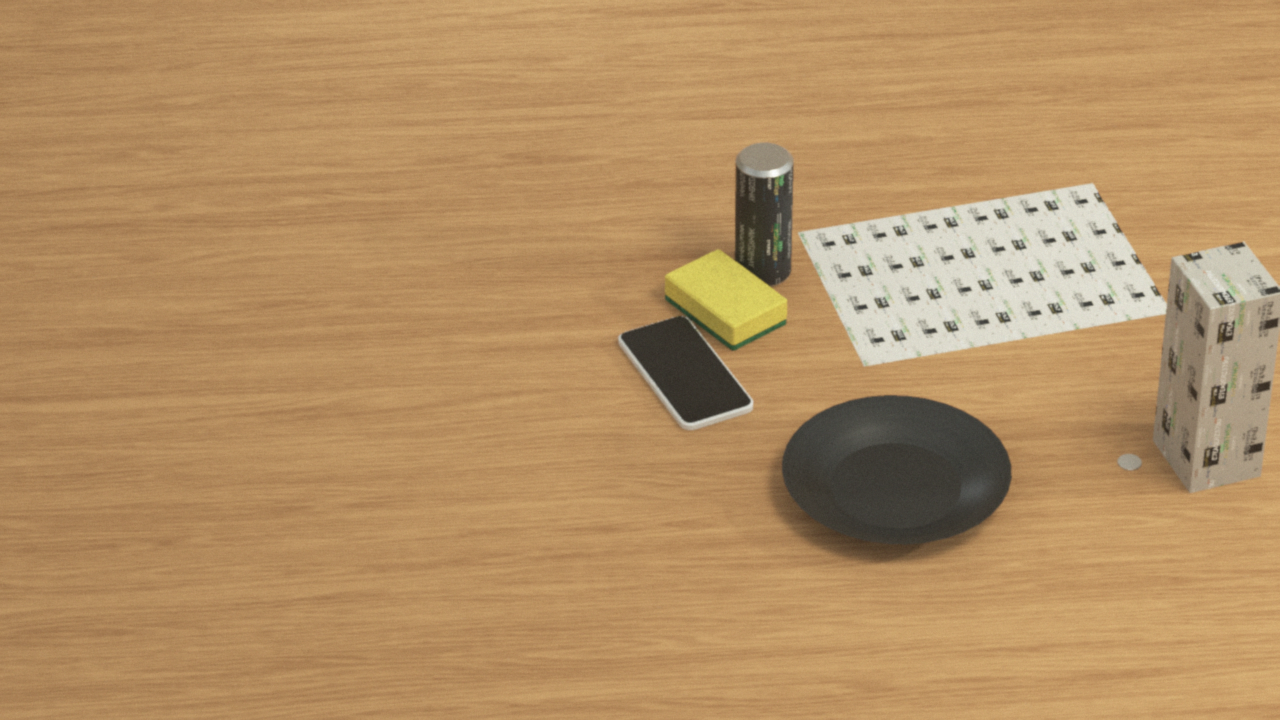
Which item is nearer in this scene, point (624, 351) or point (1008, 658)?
point (1008, 658)

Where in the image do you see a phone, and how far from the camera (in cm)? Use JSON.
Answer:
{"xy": [685, 373], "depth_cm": 331.2}

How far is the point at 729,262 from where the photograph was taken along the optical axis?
340.4cm

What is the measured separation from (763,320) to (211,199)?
570mm

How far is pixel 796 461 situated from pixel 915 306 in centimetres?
27.0

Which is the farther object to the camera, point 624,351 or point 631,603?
point 624,351

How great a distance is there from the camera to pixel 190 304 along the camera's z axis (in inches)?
134.31

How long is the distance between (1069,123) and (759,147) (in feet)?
1.338

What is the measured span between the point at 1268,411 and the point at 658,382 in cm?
54.4

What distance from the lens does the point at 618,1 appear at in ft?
12.477

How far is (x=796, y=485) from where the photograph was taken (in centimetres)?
317.3

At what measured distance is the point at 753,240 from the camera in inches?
133.29

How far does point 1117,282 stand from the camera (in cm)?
342.4

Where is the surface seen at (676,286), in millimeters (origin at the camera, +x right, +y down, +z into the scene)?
(34, -68, 3382)

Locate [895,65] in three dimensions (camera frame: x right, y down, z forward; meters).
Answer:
(0.258, -0.297, 3.707)

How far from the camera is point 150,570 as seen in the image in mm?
3125

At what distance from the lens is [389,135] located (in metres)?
3.620

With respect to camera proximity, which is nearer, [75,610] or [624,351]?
[75,610]

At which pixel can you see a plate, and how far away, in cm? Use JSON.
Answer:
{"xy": [896, 469], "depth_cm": 321.2}
